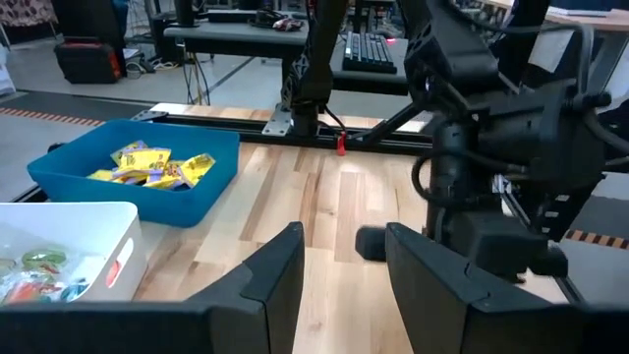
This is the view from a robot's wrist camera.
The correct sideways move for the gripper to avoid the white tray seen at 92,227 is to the right.
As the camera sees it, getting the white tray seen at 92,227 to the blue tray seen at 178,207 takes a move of 78mm to the right, 18mm up and 54mm forward.
